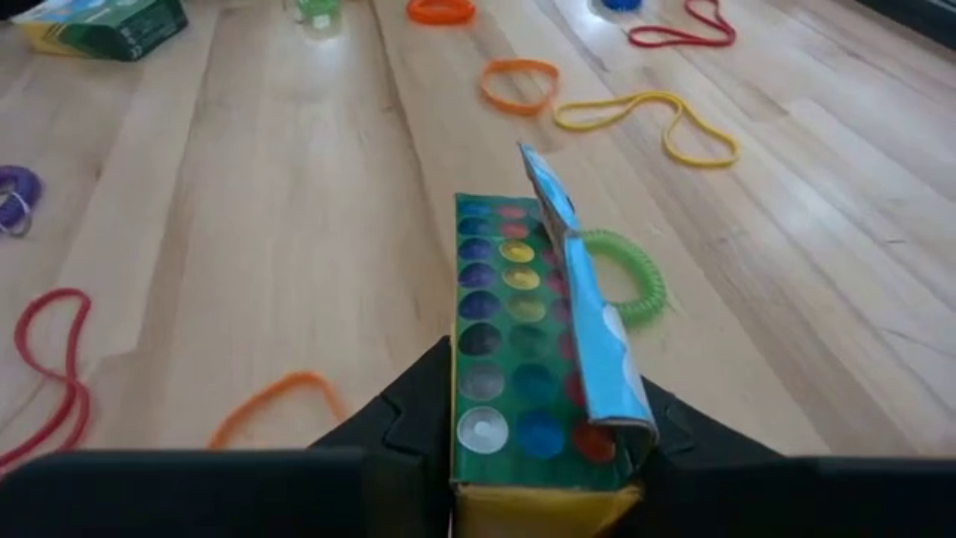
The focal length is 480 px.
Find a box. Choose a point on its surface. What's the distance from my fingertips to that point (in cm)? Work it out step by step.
Where the fingertips would meet: pixel (520, 353), depth ≈ 10.9 cm
Box: pixel (548, 398), depth ≈ 7.1 cm
Ahead = object depth - fingertip depth = 7.1 - 10.9 = -3.8 cm
Right of the fingertips ≈ 0.0 cm
Down from the fingertips ≈ 0.0 cm
Distance = sqrt(ahead^2 + right^2 + down^2) = sqrt((-3.8)^2 + 0.0^2 + 0.0^2) = 3.8 cm
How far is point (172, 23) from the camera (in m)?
0.399
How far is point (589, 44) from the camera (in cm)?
36.3
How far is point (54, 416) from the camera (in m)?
0.185
